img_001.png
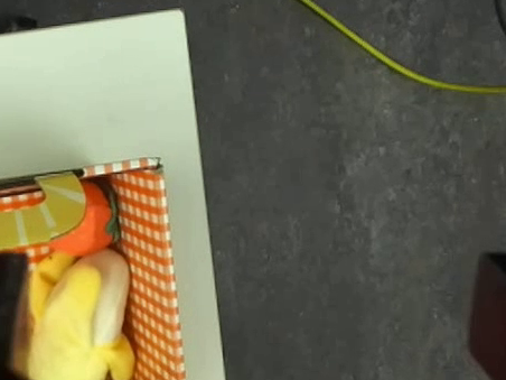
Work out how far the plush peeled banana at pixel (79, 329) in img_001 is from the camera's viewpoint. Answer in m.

0.51 m

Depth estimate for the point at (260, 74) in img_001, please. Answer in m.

1.42 m

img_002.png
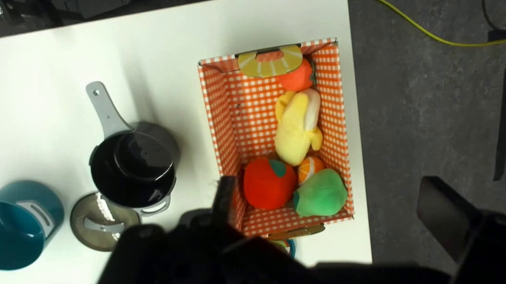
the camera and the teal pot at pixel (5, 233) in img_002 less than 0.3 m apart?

Nope

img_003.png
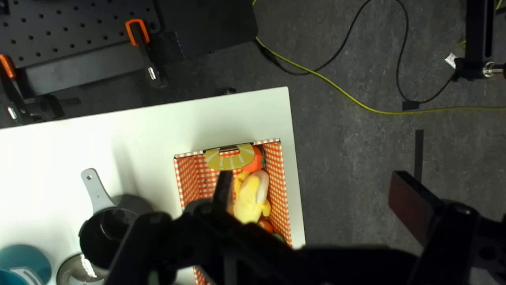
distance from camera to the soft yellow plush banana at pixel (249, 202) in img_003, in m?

0.53 m

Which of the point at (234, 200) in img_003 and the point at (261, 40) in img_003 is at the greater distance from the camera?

The point at (261, 40) in img_003

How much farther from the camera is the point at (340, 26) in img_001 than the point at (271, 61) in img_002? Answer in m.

1.04 m

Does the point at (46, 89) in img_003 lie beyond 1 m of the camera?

Nope

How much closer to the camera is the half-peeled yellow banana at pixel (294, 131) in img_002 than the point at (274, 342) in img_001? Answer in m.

1.06 m

